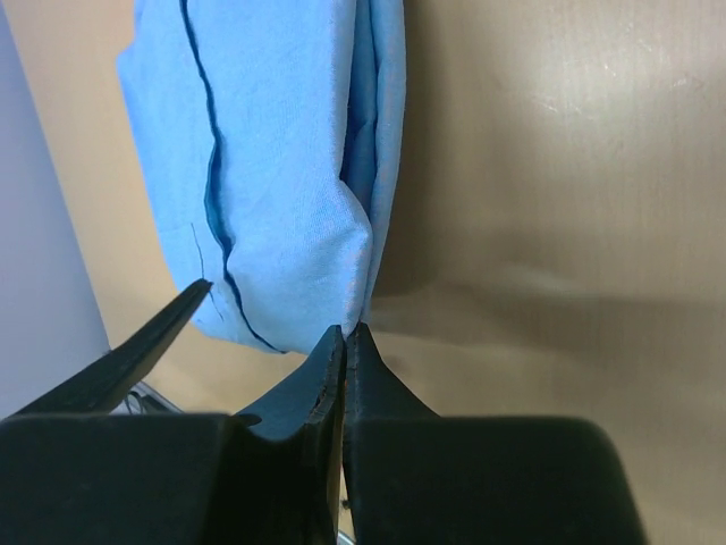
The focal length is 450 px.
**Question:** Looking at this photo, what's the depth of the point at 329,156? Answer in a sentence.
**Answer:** The estimated depth of the point at 329,156 from the camera is 14.2 centimetres.

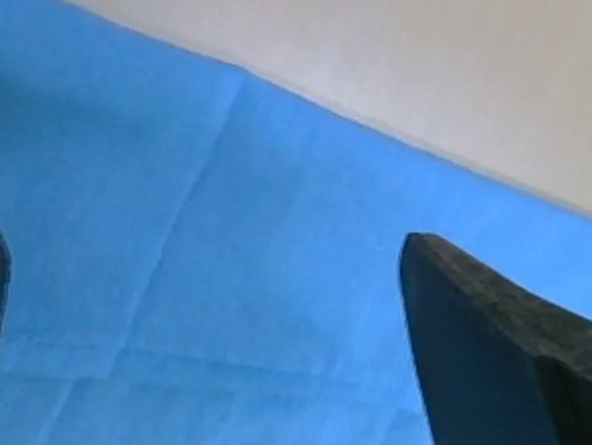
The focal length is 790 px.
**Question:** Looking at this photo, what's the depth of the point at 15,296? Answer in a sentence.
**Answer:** The estimated depth of the point at 15,296 from the camera is 20.3 centimetres.

